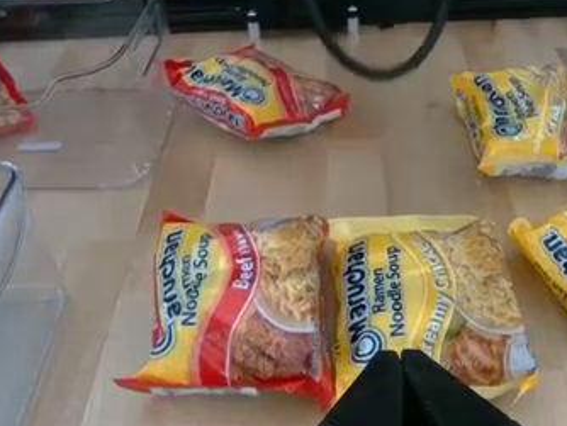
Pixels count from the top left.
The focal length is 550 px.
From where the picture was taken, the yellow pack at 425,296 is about 312 mm away.
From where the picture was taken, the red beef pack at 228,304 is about 303 mm away.
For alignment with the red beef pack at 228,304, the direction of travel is left.
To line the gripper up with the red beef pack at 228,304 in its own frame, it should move 75 mm to the left and 63 mm down.
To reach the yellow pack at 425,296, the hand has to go right.
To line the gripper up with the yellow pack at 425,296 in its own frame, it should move 35 mm to the right and 62 mm down.
